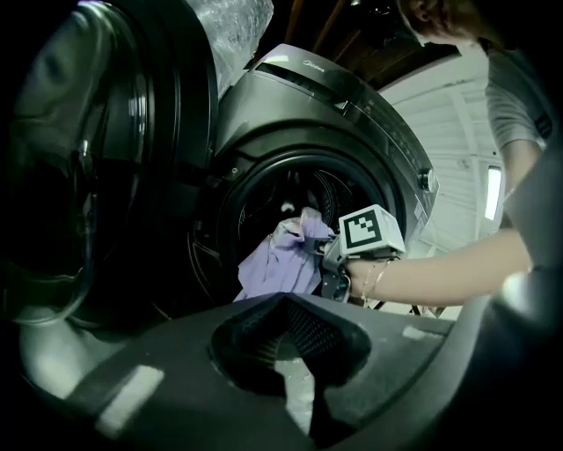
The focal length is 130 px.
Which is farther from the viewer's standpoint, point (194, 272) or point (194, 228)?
point (194, 272)

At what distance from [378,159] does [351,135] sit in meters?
0.07

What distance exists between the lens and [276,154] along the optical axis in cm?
20.7

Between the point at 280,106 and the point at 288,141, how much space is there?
0.06 m

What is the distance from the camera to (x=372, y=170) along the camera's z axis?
8.77 inches

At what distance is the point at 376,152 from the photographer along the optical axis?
0.20m

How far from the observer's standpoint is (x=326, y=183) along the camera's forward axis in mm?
648

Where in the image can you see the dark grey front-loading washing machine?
(310, 99)

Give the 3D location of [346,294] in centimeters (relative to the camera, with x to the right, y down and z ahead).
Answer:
(10.2, 10.6, 18.7)

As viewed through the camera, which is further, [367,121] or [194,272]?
[194,272]

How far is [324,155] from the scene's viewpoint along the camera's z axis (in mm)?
211

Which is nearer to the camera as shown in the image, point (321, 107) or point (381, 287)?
point (381, 287)

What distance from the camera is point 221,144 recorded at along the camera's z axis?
0.610 ft

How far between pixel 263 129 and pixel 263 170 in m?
0.07

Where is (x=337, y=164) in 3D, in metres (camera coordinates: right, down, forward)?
(0.100, -0.115, 0.217)

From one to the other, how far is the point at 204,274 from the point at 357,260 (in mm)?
302

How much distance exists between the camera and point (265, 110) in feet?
0.57

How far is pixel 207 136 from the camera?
0.14 meters
